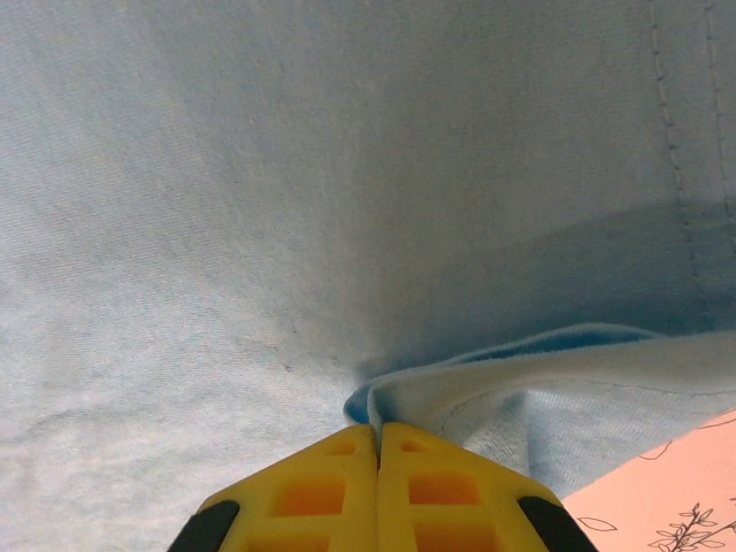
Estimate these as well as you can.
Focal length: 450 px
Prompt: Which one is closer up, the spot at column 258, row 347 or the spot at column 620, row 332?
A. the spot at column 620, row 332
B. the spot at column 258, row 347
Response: A.

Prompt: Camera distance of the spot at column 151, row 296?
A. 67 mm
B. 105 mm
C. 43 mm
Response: B.

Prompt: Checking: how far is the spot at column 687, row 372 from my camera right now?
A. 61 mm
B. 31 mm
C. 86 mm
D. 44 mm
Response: C.

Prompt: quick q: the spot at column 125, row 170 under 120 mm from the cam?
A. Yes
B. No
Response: A.

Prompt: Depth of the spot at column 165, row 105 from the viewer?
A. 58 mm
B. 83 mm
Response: B.

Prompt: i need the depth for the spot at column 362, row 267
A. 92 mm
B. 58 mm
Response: A.

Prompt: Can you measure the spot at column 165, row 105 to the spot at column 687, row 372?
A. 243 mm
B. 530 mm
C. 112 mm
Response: C.

